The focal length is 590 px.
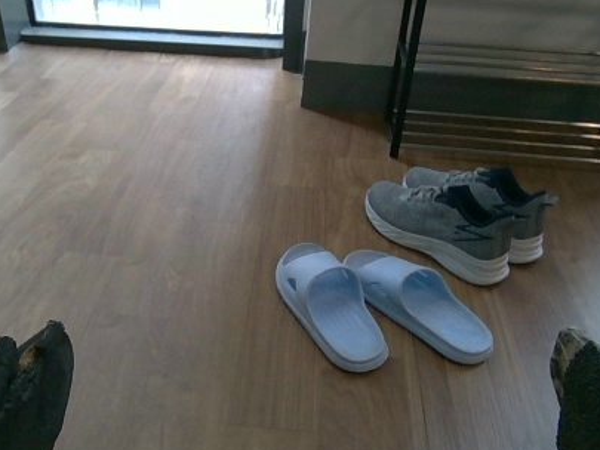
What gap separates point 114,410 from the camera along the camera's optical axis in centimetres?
64.9

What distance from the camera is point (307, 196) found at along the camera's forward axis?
3.466 feet

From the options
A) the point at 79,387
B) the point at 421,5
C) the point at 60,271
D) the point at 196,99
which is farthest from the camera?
the point at 196,99

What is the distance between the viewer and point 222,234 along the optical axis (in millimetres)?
938

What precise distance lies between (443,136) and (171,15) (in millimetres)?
976

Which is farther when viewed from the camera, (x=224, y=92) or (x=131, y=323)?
(x=224, y=92)

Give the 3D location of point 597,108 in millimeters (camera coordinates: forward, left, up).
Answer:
(1352, -656, 258)

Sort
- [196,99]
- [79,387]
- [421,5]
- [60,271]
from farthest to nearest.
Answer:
[196,99] → [421,5] → [60,271] → [79,387]

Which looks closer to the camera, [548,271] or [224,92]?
[548,271]

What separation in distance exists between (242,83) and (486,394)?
101.3cm

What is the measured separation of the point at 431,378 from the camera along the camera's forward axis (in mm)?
730

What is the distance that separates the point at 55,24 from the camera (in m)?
1.730

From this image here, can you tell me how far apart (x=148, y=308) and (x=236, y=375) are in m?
0.163

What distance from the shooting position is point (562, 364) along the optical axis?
0.322 ft

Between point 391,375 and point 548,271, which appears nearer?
point 391,375

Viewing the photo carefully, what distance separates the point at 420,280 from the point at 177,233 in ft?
1.254

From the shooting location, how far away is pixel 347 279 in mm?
797

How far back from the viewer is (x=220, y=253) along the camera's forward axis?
2.940 ft

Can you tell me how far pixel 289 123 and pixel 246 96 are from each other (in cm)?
16.8

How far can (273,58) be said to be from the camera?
164.3cm

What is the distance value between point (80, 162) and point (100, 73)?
0.483 metres

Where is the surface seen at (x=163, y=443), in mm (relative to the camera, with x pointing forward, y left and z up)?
(626, 147, -235)

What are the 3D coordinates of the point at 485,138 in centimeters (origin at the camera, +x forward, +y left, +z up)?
(130.7, -39.7, 18.7)
